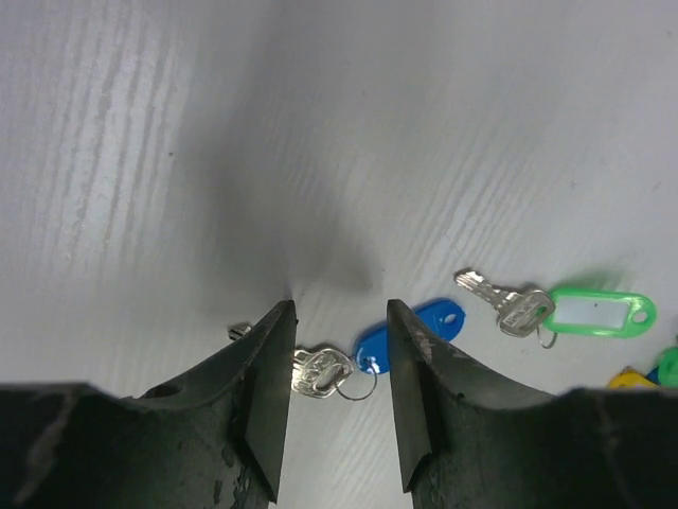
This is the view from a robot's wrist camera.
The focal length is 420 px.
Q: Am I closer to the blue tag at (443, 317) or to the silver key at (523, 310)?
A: Closest is the blue tag.
